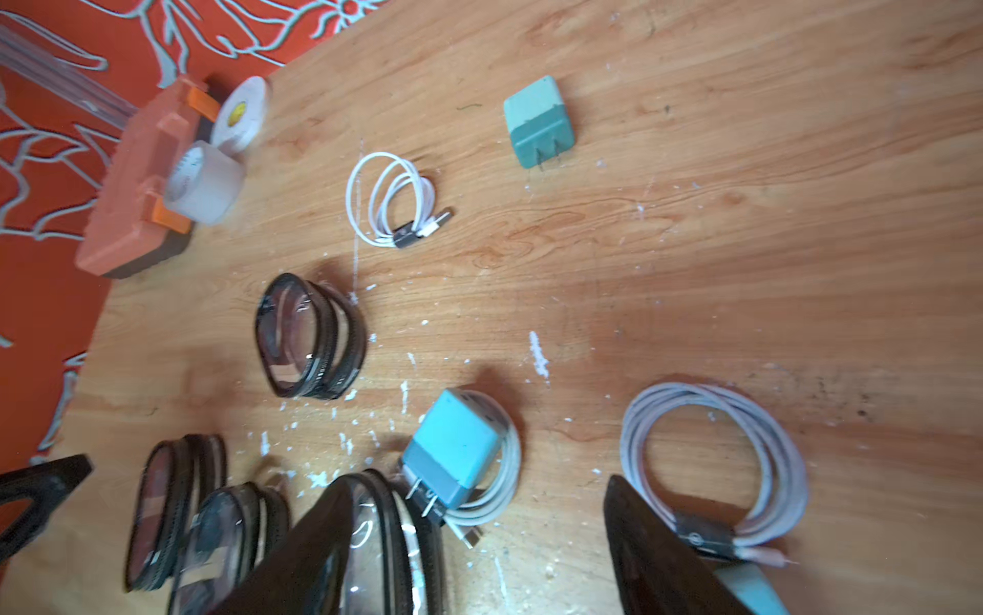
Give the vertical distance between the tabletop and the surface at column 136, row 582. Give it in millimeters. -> 38 mm
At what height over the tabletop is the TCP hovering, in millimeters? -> 110 mm
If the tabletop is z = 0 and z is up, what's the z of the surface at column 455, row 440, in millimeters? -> 33 mm
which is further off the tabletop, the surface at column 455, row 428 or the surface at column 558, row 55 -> the surface at column 455, row 428
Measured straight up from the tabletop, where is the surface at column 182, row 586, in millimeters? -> 31 mm
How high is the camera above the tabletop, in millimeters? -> 206 mm
